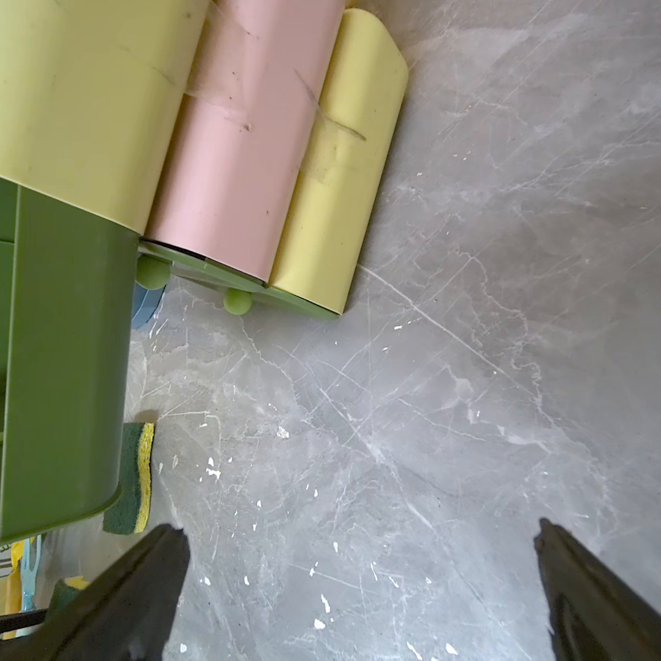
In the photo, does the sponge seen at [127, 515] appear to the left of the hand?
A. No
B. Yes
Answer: B
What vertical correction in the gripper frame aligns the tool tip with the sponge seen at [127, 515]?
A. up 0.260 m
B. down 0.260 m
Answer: B
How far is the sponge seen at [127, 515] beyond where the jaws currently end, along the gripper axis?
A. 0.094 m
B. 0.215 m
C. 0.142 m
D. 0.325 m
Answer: B
